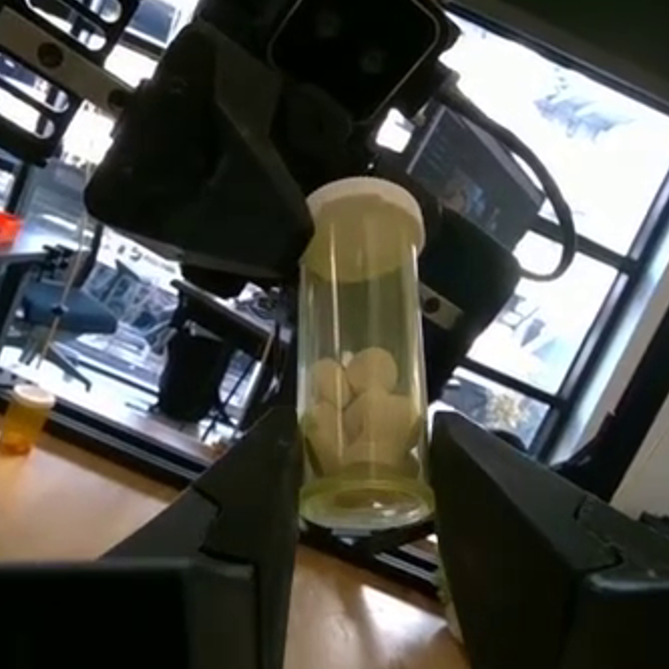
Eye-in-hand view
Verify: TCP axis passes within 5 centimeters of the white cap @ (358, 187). yes
